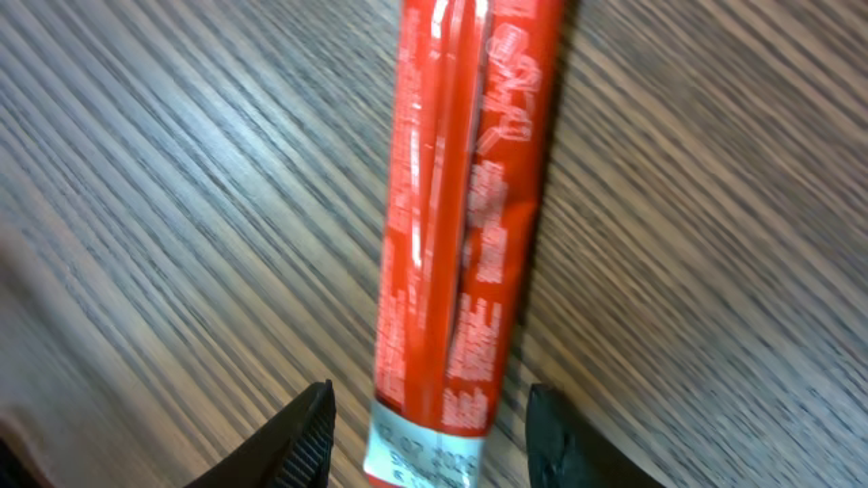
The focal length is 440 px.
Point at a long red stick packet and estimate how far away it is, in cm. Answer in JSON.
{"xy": [478, 45], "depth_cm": 7.6}
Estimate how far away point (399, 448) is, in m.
0.092
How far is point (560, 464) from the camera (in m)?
0.071
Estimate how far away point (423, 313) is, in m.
0.088
